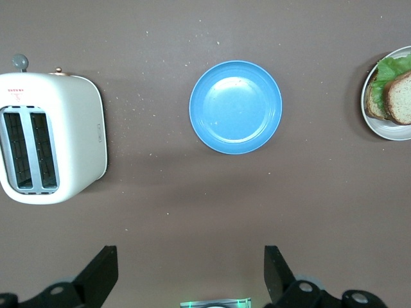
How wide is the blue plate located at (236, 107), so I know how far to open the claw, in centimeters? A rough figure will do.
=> 20 centimeters
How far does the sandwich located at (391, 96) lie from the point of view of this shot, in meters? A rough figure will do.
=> 0.50 meters
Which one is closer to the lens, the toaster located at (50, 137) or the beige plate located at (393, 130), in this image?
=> the toaster
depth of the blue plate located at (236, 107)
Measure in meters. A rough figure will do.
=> 0.55 meters
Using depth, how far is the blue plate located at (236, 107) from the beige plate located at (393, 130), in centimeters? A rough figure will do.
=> 36 centimeters
